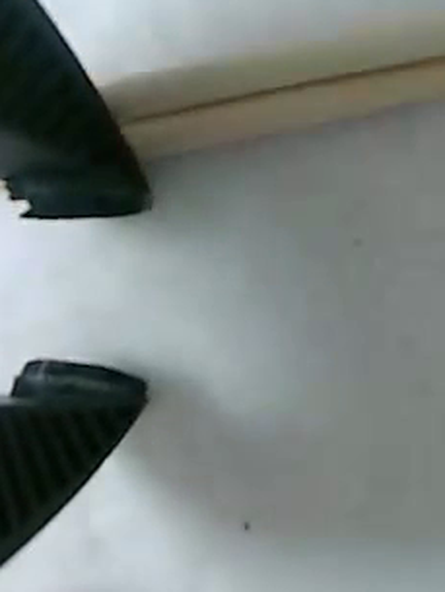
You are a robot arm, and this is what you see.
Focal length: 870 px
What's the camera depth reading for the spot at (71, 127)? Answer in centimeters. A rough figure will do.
11
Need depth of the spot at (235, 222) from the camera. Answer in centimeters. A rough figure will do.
12
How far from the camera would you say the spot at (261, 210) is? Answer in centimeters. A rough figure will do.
11
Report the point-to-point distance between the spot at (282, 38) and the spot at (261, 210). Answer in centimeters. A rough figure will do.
2
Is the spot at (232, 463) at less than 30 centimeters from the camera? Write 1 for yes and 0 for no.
1
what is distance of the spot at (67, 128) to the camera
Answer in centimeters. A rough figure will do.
11
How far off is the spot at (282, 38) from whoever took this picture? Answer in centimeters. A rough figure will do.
11
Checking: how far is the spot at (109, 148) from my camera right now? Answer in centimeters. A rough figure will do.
12
